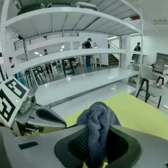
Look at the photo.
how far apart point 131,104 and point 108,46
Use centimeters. 380.5 cm
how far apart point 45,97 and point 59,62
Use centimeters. 521.3 cm
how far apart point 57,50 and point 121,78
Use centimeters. 627.3 cm
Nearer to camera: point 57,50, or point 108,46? Point 108,46
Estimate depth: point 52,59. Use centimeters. 55.7 cm
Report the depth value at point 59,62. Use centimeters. 528.8 cm
